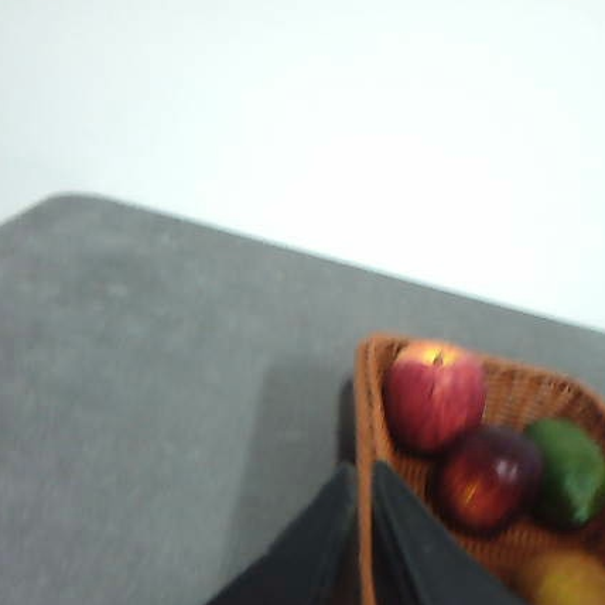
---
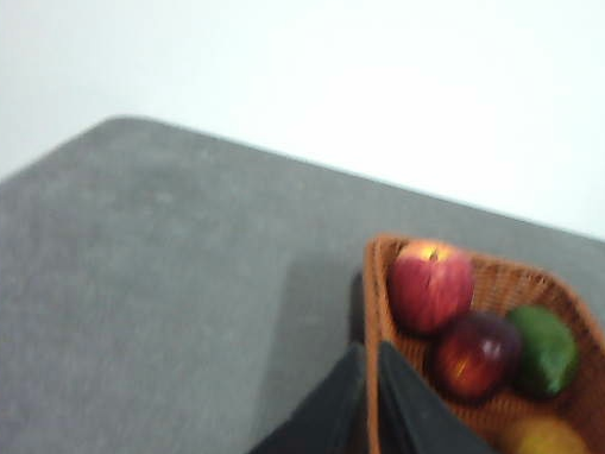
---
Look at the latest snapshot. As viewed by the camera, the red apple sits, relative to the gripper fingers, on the right.
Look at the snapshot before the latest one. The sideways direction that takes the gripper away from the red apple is left.
